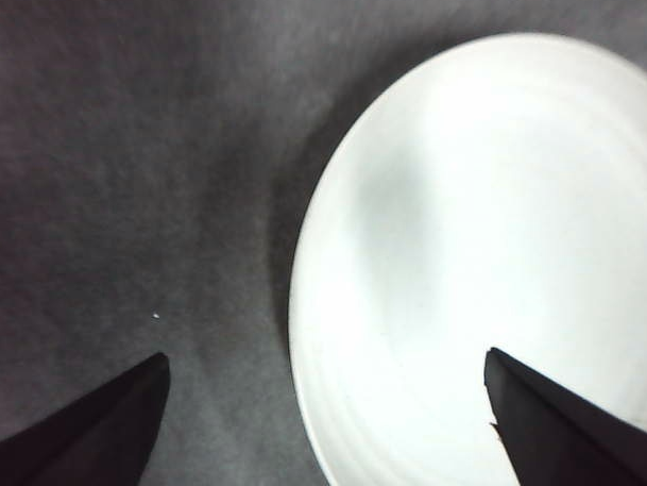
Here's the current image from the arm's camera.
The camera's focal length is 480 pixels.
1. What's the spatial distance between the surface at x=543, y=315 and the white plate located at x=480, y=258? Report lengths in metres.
approximately 0.04 metres
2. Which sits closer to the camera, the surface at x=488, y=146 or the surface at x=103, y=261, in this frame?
the surface at x=103, y=261
